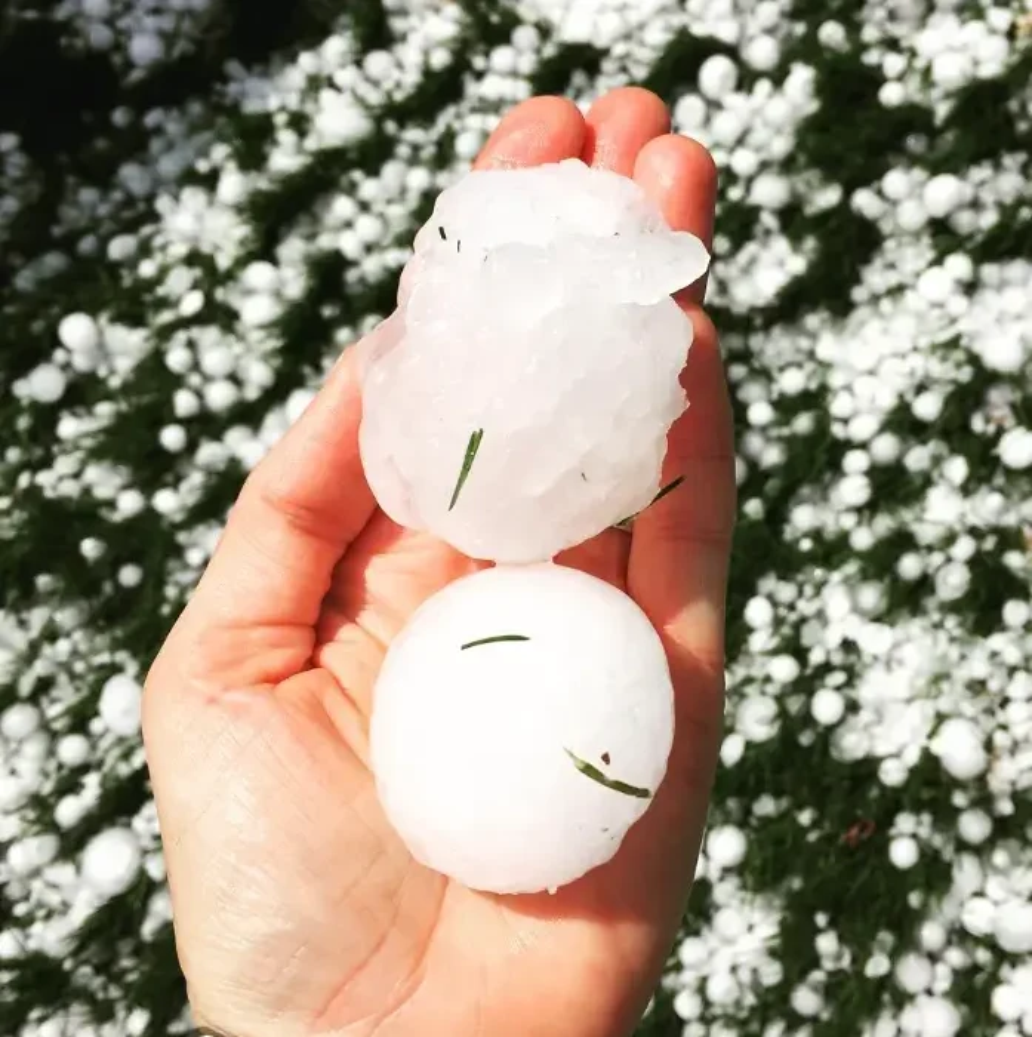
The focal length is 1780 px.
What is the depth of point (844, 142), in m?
0.419
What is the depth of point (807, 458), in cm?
39.9
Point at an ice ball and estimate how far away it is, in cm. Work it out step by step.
Position in the image: (529, 362)
Opposite edges: (461, 548), (600, 172)
Size in pixels = √((600 - 461)² + (548 - 172)²) = 401 px
Actual size ≈ 6.7 cm
Distance = focal length × actual size / size in pixels = 1780 × 6.7 / 401 = 29.7 cm
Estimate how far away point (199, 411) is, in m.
0.416
